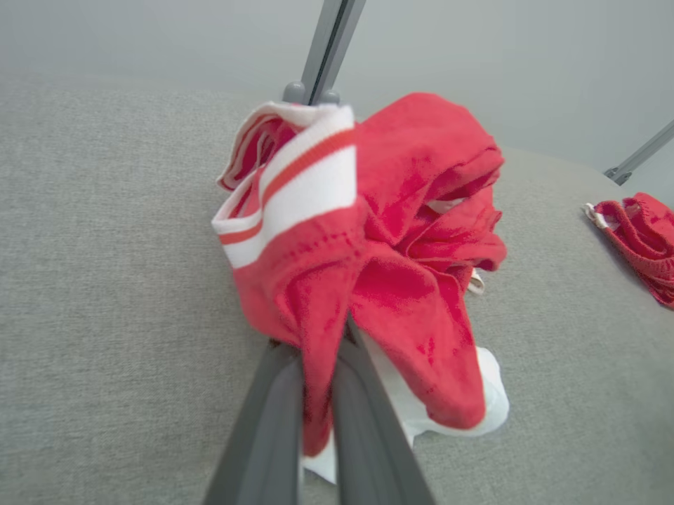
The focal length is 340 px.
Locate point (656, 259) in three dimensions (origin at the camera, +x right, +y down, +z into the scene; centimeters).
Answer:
(33.0, 0.7, 35.6)

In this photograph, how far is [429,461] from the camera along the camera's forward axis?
180 mm

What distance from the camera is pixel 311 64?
629 mm

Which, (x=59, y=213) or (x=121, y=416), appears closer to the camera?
(x=121, y=416)

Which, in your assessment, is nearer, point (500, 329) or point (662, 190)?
point (500, 329)

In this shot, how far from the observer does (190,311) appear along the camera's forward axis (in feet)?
0.579

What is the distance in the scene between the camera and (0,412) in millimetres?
125

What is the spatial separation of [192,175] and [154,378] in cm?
14.1

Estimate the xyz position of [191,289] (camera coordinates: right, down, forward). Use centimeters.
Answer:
(-8.0, 2.0, 18.4)

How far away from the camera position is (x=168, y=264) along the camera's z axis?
0.618 feet

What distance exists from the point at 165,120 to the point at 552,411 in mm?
356

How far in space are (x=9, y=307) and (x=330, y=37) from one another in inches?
24.45

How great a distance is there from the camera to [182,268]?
0.620 feet

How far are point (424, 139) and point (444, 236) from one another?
4.5 cm

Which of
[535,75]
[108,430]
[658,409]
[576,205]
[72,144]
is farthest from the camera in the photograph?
[535,75]

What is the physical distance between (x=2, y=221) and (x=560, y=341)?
0.375 m

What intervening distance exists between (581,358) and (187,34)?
2.160ft

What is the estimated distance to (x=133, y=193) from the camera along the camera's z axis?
0.211m

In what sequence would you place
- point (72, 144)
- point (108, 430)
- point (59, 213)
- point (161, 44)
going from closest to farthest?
point (108, 430) < point (59, 213) < point (72, 144) < point (161, 44)

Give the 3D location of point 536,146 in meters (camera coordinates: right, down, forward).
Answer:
(0.509, -0.272, 0.901)

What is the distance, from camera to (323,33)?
0.591m

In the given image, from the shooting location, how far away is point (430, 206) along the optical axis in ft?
0.453

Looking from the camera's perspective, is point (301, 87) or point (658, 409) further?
point (301, 87)
